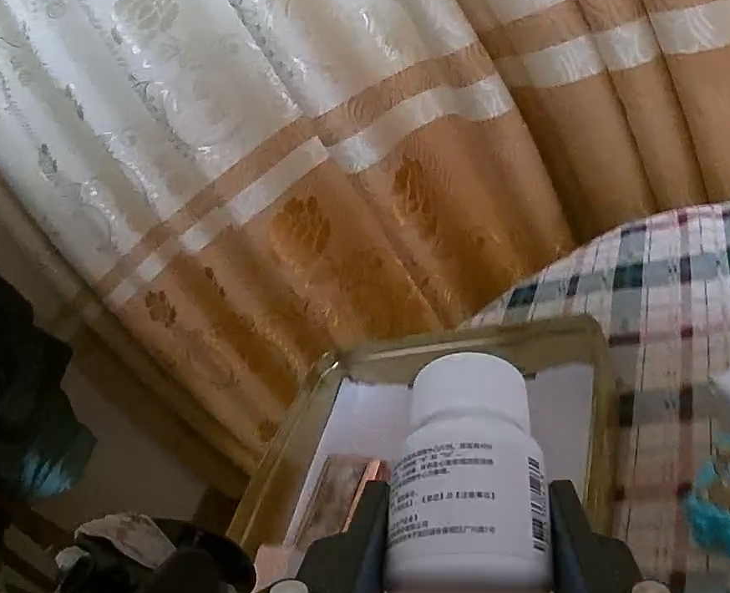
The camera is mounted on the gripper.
Straight-line distance, the surface at (85,221) to the white bottle at pixel (469,485): 35.0in.
From where the picture was taken, the surface at (85,221) is about 31.3in away.
From the viewpoint of this photo, the white bottle at pixel (469,485) is 3.5in away.
